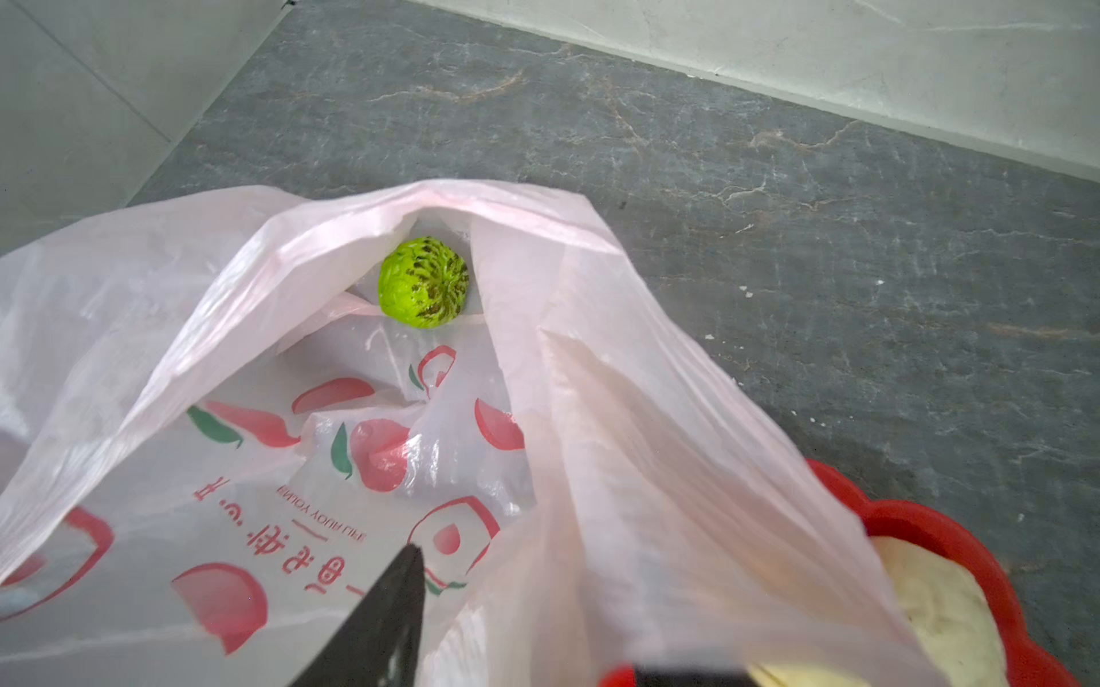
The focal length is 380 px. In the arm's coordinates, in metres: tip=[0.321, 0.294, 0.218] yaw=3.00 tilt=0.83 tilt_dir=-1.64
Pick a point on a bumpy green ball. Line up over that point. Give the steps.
Bumpy green ball: pixel (423, 291)
Going straight down, the gripper lands at: (547, 519)
Gap right in the picture ≈ -0.092 m
Gap up in the picture ≈ 0.158 m
Picture right, in the arm's axes = (cos(yaw), sin(yaw)) = (cos(3.00), sin(3.00)) = (-0.990, 0.141)
Picture up, in the arm's axes = (-sin(yaw), cos(yaw)) = (-0.141, -0.990)
Move = gap right × picture right + gap up × picture up = -0.092 × (-0.990, 0.141) + 0.158 × (-0.141, -0.990) = (0.069, -0.169) m
Goal = tip + move = (0.321, 0.294) + (0.069, -0.169) = (0.390, 0.125) m
Distance to move = √(0.069² + (-0.169)²) = 0.183 m
Lined up before moving (within 0.02 m)? 0.183 ≥ 0.02, so no
